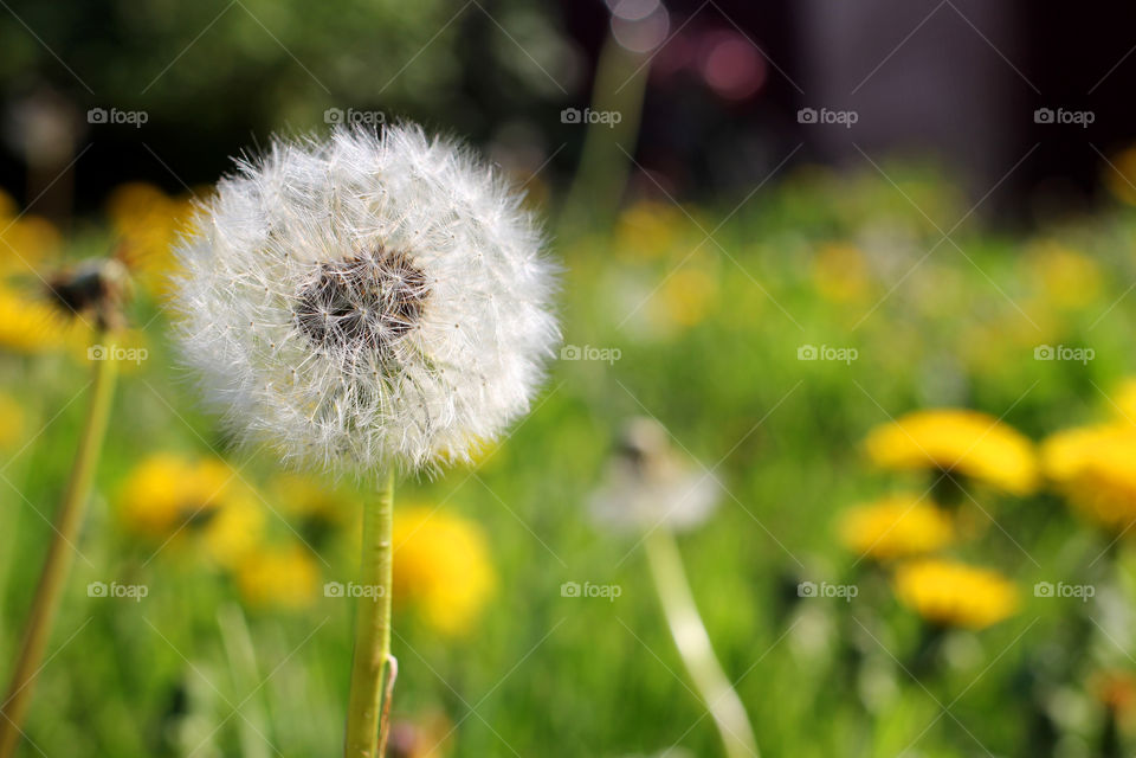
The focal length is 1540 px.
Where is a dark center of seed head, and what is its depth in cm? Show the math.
Position in the image: (362, 301)
Edge pixels: (296, 321), (426, 282)
Apparent span = √((426 - 296)² + (321 - 282)²) = 136 px
Real span ≈ 1.7 cm
Depth = focal length × real span / apparent span = 1540 × 1.7 / 136 = 19.2 cm
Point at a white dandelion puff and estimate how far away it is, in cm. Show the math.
Position in the image: (367, 300)
Edge pixels: (179, 282), (555, 321)
Apparent span = √((555 - 179)² + (321 - 282)²) = 378 px
Real span ≈ 4.8 cm
Depth = focal length × real span / apparent span = 1540 × 4.8 / 378 = 19.6 cm
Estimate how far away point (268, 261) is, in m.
0.195
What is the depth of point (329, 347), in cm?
19.0
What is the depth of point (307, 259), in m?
0.194
